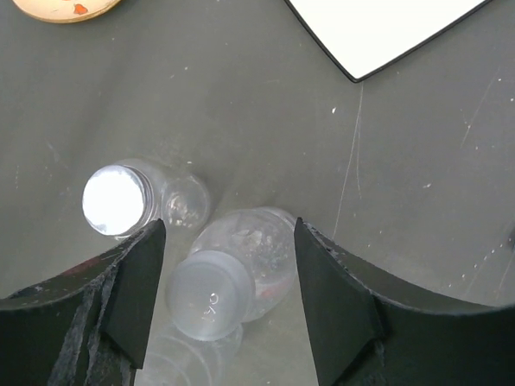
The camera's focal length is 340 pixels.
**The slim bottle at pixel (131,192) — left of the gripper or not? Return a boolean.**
True

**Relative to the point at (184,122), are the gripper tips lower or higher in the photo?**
Lower

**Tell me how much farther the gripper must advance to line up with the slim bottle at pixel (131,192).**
7 cm

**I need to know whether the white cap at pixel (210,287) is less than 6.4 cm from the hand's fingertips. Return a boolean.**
True

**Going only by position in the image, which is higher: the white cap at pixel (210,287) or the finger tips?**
The finger tips

